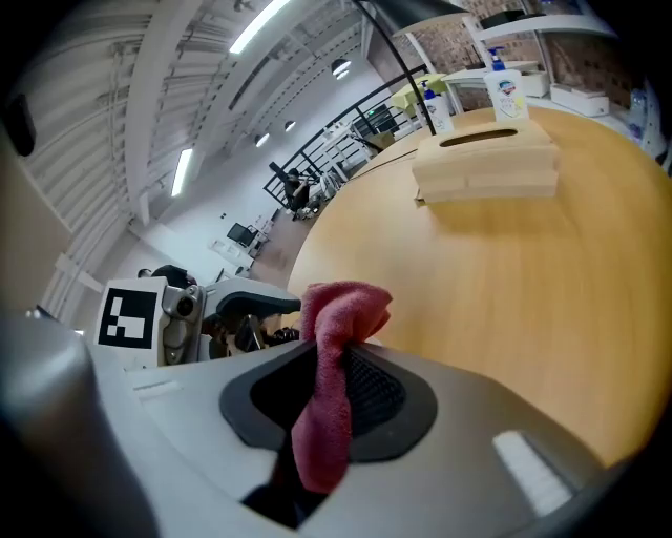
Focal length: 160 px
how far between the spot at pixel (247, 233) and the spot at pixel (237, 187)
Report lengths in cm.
approx. 150.5 cm
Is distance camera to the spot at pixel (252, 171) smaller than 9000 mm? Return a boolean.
true
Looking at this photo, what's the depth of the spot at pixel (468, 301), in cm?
approx. 14.5 cm
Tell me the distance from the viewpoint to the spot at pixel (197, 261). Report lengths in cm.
approx. 311.4 cm
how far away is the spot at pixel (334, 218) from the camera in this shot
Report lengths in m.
approx. 0.481 m
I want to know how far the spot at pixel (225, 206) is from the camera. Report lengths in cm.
approx. 365.8 cm
